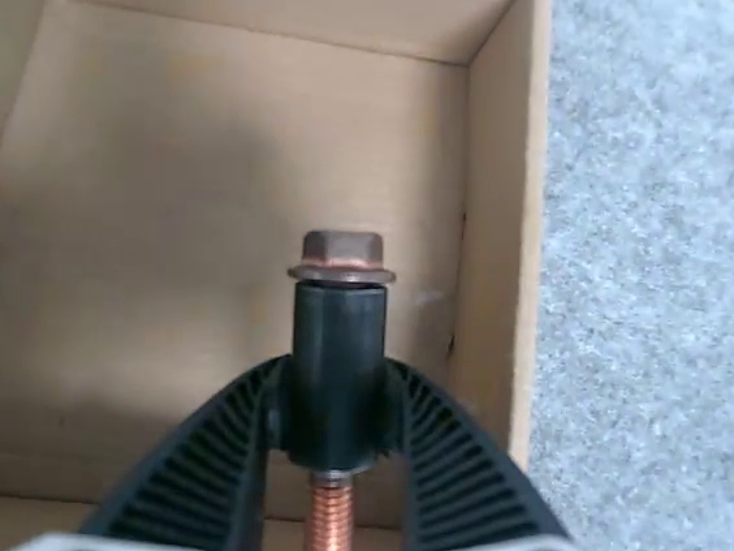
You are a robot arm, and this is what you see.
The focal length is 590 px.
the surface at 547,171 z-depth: 0.202 metres
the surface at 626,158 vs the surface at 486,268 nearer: the surface at 486,268
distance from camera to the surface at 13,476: 0.165 metres
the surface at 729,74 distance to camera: 0.217 metres
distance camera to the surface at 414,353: 0.184 metres
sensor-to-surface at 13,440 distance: 0.166 metres
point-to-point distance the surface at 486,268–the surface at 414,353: 0.037 metres
